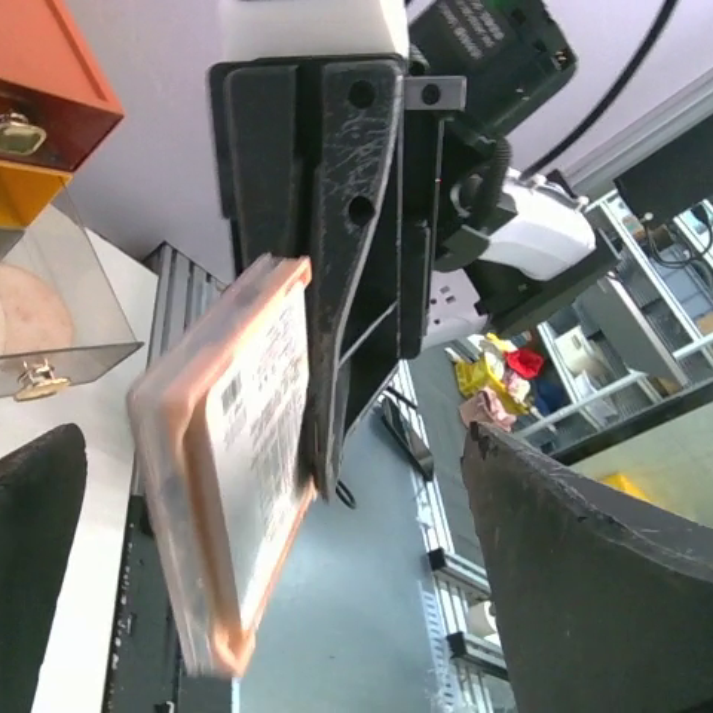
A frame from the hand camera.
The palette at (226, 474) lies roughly 3.5 centimeters from the fingertips.
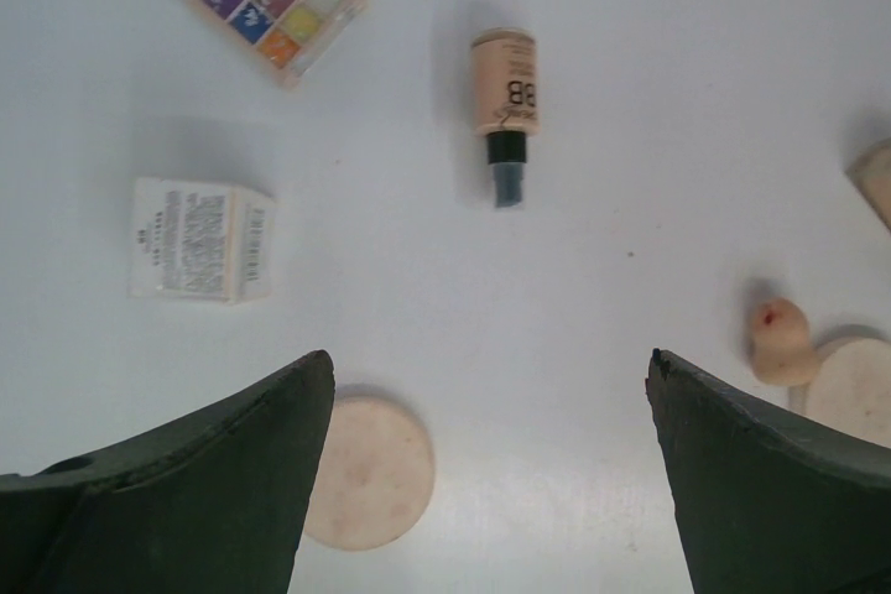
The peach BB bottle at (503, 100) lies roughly 18.1 centimeters from the fingertips.
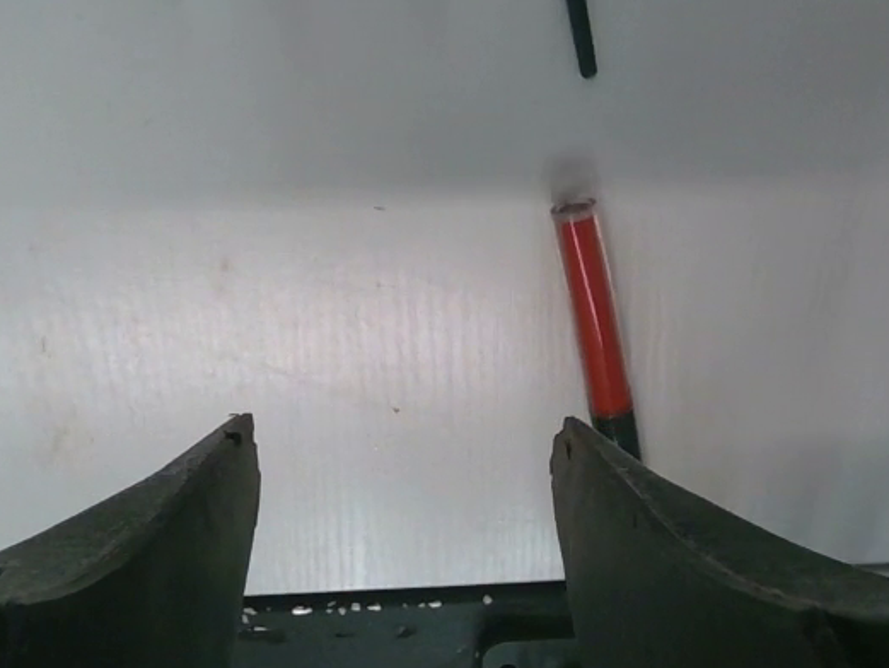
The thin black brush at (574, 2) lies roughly 11.8 centimeters from the fingertips.
